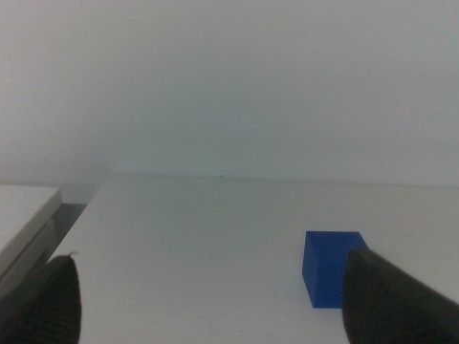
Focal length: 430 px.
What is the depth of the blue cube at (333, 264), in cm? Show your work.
Physical span ≈ 7.1 cm
Edge pixels: (329, 307), (337, 231)
Span in the image = √((337 − 329)² + (307 − 231)²) = 76 px
Distance = focal length × physical span ÷ span in the image = 430 × 7.1 ÷ 76 = 40.2 cm
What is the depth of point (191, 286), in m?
0.423
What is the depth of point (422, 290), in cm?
9.3
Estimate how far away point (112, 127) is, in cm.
63.6
